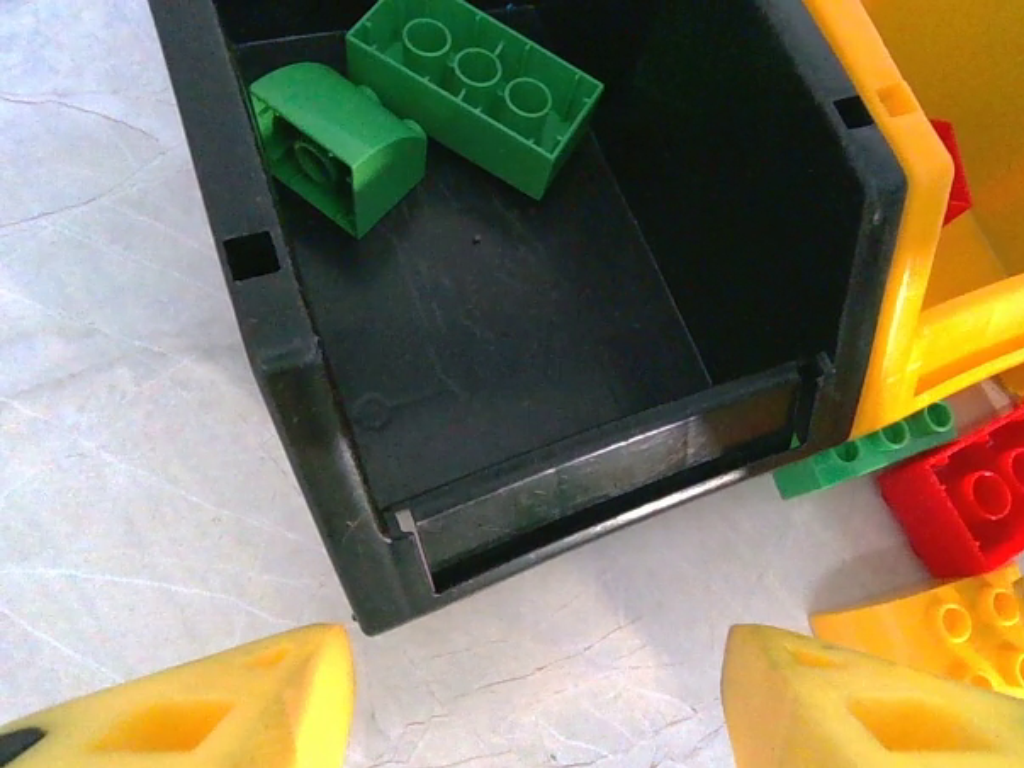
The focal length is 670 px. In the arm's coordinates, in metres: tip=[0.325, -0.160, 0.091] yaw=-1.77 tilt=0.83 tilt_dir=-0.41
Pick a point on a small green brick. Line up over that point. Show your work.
Small green brick: at (929, 429)
Going straight down, the gripper lands at: (470, 660)
Offset right in the picture ≈ 0.119 m
Offset up in the picture ≈ 0.058 m
Picture right, in the arm's axes = (cos(yaw), sin(yaw)) = (cos(-1.77), sin(-1.77)) = (-0.198, -0.980)
Picture up, in the arm's axes = (-sin(yaw), cos(yaw)) = (0.980, -0.198)
Move = offset right × picture right + offset up × picture up = 0.119 × (-0.198, -0.980) + 0.058 × (0.980, -0.198) = (0.033, -0.128) m
Target = tip + move = (0.325, -0.160) + (0.033, -0.128) = (0.358, -0.288) m
Length of the move = √(0.033² + (-0.128)²) = 0.132 m
Already lined up (within 0.02 m)? 0.132 ≥ 0.02, so no
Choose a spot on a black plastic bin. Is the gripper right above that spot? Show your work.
Black plastic bin: at (506, 374)
Going straight down, the gripper lands at: (470, 660)
Offset right in the picture ≈ 0.008 m
Offset up in the picture ≈ 0.072 m
Picture right, in the arm's axes = (cos(yaw), sin(yaw)) = (cos(-1.77), sin(-1.77)) = (-0.198, -0.980)
Picture up, in the arm's axes = (-sin(yaw), cos(yaw)) = (0.980, -0.198)
Move = offset right × picture right + offset up × picture up = 0.008 × (-0.198, -0.980) + 0.072 × (0.980, -0.198) = (0.069, -0.022) m
Target = tip + move = (0.325, -0.160) + (0.069, -0.022) = (0.394, -0.182) m
Length of the move = √(0.069² + (-0.022)²) = 0.072 m
Lined up (within 0.02 m)? 0.072 ≥ 0.02, so no
